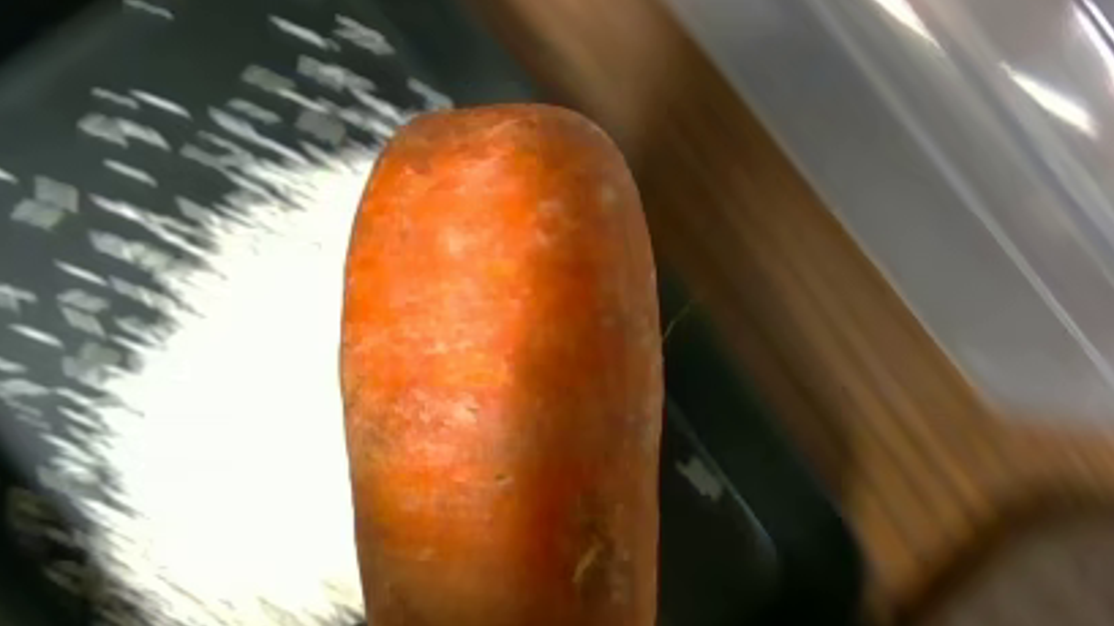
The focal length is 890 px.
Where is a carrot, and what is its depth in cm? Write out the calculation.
Location: (502, 344)
Edge pixels: (352, 474), (655, 474)
Span in the image = 655 − 352 = 303 px
Real span ≈ 2.6 cm
Depth = focal length × real span ÷ span in the image = 890 × 2.6 ÷ 303 = 7.6 cm
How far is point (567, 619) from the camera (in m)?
0.07
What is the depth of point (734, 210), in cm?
26.8
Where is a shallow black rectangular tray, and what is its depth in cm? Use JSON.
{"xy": [761, 575], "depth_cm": 26.6}
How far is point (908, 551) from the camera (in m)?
0.27
